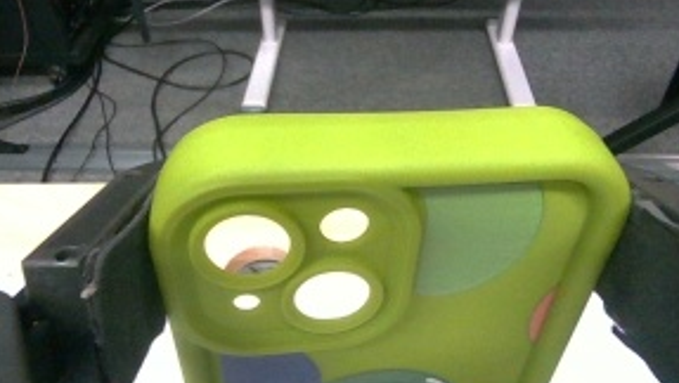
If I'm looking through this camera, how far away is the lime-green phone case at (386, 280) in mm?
83 mm

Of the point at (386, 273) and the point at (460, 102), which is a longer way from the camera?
the point at (460, 102)

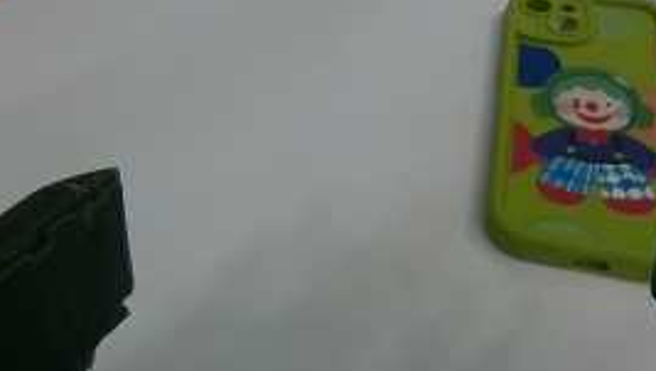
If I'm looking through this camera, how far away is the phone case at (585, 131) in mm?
212 mm

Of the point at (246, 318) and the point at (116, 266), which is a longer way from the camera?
the point at (246, 318)

